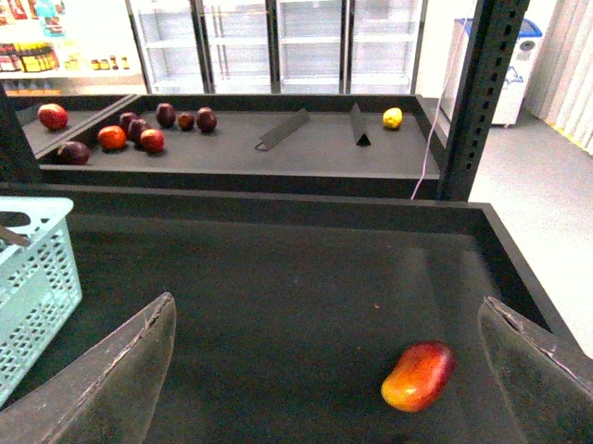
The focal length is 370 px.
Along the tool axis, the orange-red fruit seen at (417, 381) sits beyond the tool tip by 22.2 centimeters.
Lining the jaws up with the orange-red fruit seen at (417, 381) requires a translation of 14.1 centimeters to the right and 32.5 centimeters down.
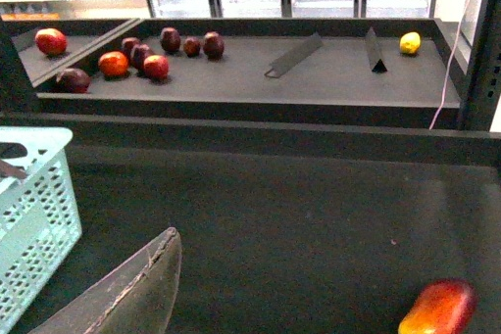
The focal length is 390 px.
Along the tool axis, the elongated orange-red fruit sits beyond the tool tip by 22.2 centimeters.
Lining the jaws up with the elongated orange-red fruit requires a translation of 14.1 centimeters to the right and 32.5 centimeters down.
